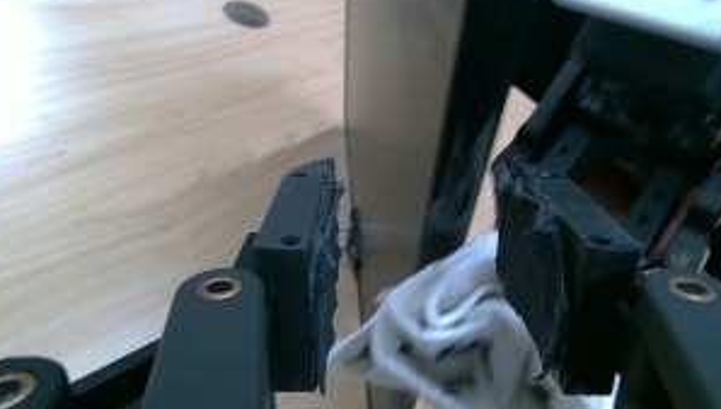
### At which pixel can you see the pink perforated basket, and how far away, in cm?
pink perforated basket not found

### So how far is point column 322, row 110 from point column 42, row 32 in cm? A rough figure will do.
24

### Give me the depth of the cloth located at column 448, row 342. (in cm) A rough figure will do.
12

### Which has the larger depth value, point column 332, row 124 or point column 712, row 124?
point column 332, row 124

